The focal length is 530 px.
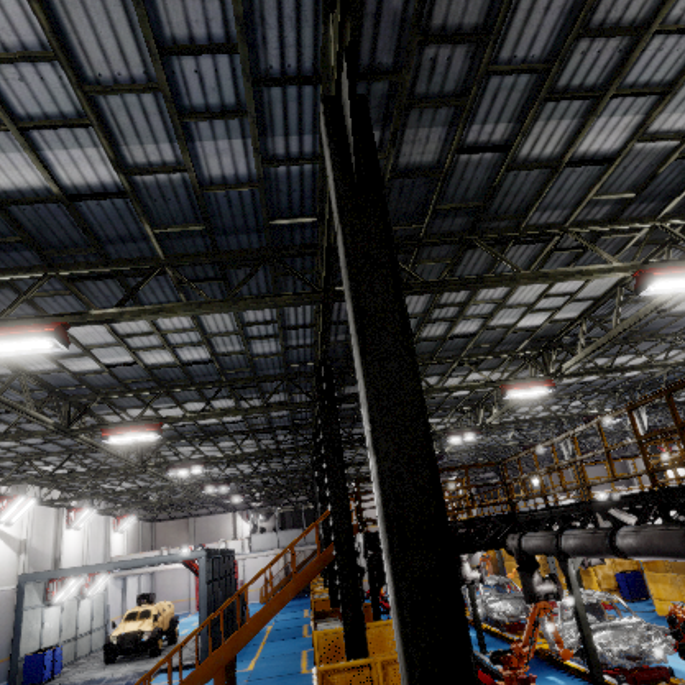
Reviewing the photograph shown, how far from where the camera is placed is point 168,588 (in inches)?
1907

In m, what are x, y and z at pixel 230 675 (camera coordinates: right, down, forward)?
(-3.21, 9.49, 15.35)

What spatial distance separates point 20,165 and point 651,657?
16351 mm

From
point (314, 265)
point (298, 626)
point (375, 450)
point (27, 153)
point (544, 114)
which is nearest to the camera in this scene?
point (375, 450)

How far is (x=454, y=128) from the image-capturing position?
23.9 feet

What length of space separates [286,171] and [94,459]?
22.0m

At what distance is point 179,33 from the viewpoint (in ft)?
17.8

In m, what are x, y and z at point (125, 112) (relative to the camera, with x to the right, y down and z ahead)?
(-2.64, -2.81, 6.29)

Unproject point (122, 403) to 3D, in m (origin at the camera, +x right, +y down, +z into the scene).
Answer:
(-7.29, 1.97, 17.42)

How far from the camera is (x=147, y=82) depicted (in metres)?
5.93

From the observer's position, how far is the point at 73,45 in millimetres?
5382

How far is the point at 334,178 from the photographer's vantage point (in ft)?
15.3

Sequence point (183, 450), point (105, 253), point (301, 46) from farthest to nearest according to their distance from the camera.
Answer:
point (183, 450) → point (105, 253) → point (301, 46)

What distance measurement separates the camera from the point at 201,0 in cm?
512

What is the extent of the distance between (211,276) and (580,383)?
18.6m

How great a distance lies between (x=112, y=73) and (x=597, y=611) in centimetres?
1800

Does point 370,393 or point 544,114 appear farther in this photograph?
point 544,114

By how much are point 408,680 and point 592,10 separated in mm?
6777

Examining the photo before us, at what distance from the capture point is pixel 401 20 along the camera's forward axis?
561 cm

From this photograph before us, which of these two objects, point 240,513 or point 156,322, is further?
point 240,513

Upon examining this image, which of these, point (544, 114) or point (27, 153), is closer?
point (27, 153)

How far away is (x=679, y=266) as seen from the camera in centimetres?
983

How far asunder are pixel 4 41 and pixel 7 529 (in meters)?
27.1
